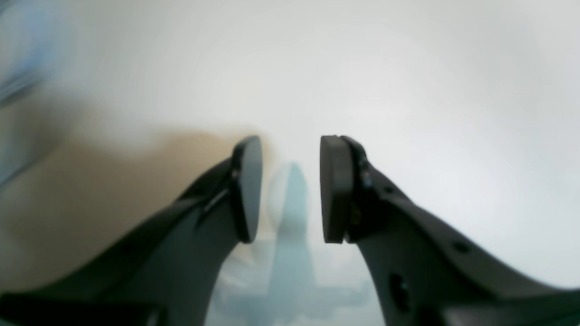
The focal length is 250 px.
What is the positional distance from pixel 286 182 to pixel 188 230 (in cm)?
9.1

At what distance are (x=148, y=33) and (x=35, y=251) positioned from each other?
172mm

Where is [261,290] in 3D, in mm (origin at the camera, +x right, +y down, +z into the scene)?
(-18, 82, 161)

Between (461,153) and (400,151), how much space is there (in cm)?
3.5

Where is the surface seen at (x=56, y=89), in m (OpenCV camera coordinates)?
(-0.158, -0.050, 0.172)

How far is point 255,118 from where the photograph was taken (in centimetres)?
15.7

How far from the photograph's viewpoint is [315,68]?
0.152m

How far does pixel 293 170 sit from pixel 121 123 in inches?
4.61

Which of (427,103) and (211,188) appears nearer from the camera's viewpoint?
(211,188)

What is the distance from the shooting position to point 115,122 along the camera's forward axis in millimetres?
168

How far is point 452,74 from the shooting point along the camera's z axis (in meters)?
0.144

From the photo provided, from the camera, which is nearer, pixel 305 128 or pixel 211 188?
pixel 211 188

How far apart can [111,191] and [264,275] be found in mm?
116

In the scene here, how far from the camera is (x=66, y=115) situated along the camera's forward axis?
0.172m

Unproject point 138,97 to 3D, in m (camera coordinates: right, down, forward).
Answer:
(-0.098, -0.043, 0.166)

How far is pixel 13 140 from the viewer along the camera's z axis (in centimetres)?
17.7

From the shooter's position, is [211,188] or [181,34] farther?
[181,34]

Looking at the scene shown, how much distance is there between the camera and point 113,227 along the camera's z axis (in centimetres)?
17.1

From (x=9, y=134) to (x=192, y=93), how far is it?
5.41 inches

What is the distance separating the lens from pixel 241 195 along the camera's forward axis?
89 mm

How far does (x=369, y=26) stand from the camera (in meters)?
0.148
